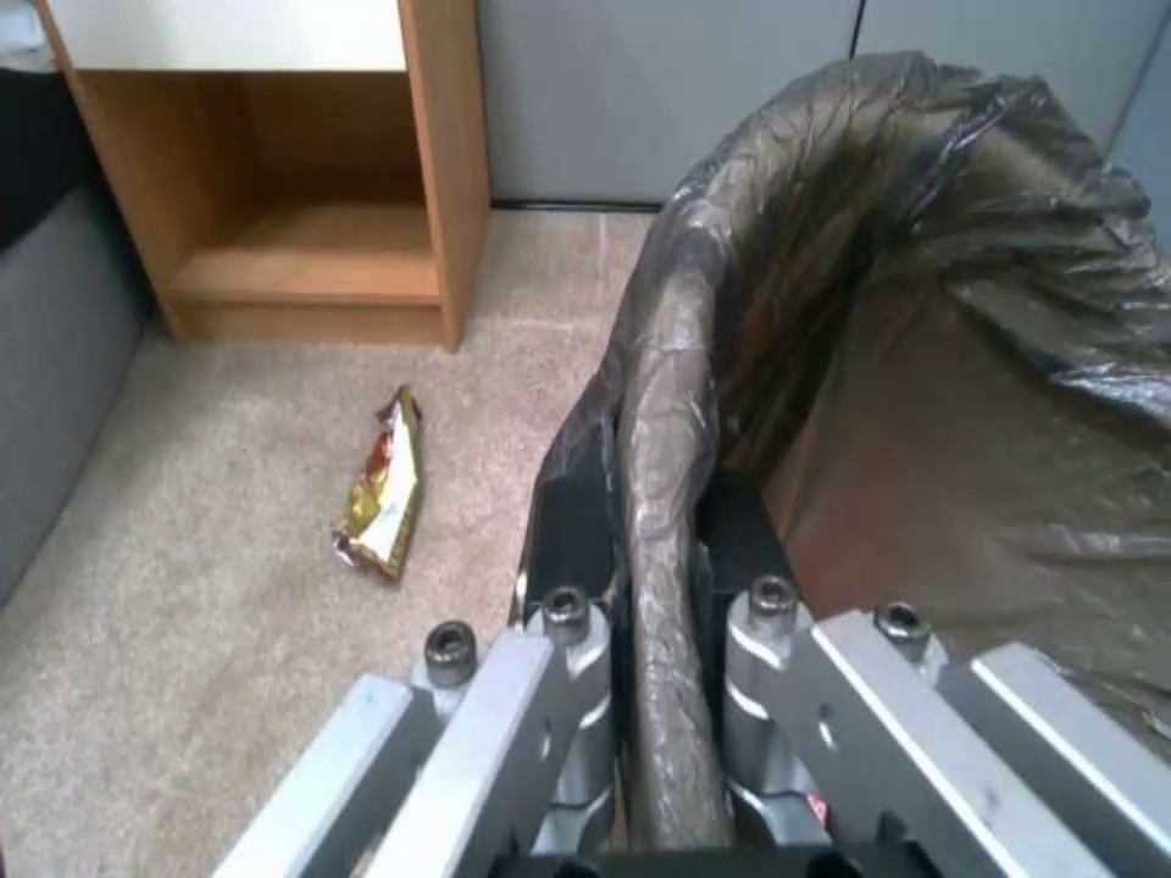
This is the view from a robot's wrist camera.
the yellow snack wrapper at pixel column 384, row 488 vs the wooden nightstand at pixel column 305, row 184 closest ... The yellow snack wrapper.
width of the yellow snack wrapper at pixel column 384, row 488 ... 2.8 in.
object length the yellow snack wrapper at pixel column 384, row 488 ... 7.4 in.
